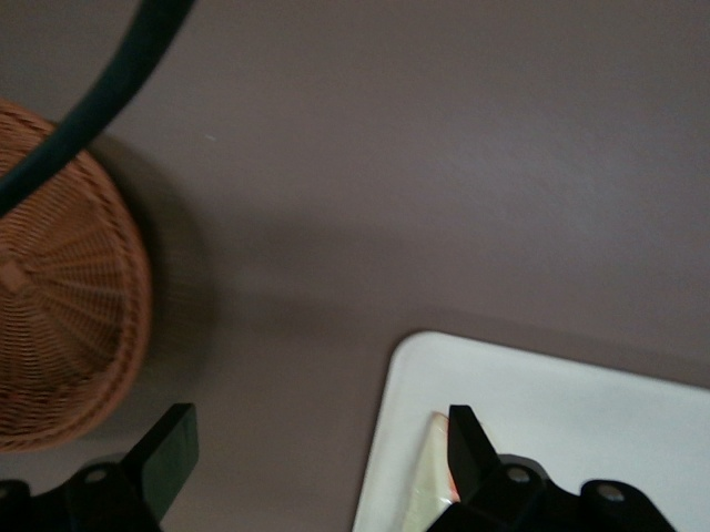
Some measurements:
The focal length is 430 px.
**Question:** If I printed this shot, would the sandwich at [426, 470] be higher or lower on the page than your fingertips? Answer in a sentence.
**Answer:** In the shot, the sandwich at [426, 470] appears lower than the fingertips.

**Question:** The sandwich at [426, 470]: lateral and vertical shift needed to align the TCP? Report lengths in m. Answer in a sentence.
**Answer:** Aiming the tool tip at the sandwich at [426, 470] without moving forward requires 0.075m right and 0.163m down.

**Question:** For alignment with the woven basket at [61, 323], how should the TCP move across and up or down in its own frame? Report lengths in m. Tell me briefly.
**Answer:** Move the gripper 0.252m left and 0.030m down.

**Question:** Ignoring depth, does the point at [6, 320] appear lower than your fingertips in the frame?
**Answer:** No.

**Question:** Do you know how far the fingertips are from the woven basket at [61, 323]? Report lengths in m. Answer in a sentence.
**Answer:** Distance from the claw tips to the woven basket at [61, 323] is estimated at 0.335m.

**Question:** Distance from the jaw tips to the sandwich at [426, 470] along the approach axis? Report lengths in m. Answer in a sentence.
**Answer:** Looking down the gripper's axis, the fingertips are behind the sandwich at [426, 470] by 0.199m.

